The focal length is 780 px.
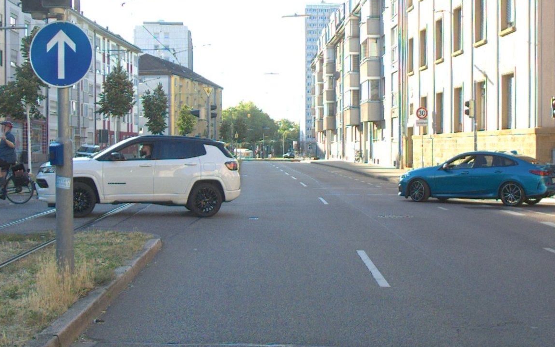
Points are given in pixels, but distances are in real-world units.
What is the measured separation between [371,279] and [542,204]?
13235 millimetres

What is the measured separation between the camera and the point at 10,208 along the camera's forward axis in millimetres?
18549

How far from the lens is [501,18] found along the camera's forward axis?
93.8 feet

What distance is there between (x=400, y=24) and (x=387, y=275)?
1516 inches

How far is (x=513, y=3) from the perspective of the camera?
89.4 feet

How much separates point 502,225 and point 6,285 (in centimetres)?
1024

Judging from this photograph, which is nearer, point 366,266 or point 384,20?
point 366,266

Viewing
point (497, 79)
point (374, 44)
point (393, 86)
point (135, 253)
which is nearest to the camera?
point (135, 253)

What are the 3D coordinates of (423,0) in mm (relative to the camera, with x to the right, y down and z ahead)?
(7679, -8683, 40700)

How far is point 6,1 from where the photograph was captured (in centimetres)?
6401

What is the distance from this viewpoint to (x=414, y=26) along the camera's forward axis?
42683 millimetres

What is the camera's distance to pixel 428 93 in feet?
130

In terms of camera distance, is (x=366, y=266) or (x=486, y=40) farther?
(x=486, y=40)

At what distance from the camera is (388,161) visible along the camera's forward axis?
50.7m

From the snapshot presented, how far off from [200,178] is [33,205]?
537cm

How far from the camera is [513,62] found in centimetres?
2751

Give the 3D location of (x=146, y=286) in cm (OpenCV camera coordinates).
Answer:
(-141, 116, 839)

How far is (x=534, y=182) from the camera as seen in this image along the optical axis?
20276 millimetres

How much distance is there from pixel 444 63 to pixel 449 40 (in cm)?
128

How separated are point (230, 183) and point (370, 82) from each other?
38160mm

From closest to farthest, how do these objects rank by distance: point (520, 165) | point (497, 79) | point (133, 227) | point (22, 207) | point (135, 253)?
1. point (135, 253)
2. point (133, 227)
3. point (22, 207)
4. point (520, 165)
5. point (497, 79)

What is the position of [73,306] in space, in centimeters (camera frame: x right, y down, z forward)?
(-177, 110, 677)
